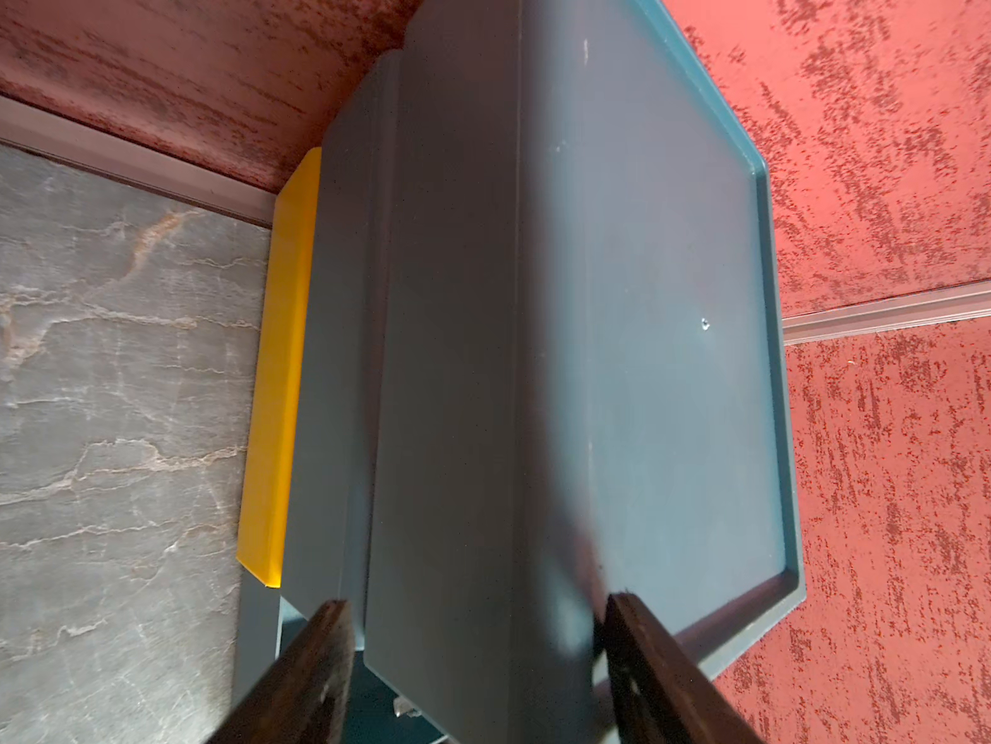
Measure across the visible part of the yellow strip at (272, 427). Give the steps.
Physical size ≈ 19.8 cm
Edges: (257, 578), (299, 165)
Apparent size = √((299 - 257)² + (578 - 165)²) = 415 px
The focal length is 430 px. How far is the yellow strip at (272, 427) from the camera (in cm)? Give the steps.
Depth = focal length × physical size / apparent size = 430 × 19.8 / 415 = 20.5 cm
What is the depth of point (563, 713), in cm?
7.9
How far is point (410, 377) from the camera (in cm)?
12.3
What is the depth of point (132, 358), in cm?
21.9
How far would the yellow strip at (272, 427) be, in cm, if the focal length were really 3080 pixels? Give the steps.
Depth = focal length × physical size / apparent size = 3080 × 19.8 / 415 = 146.9 cm
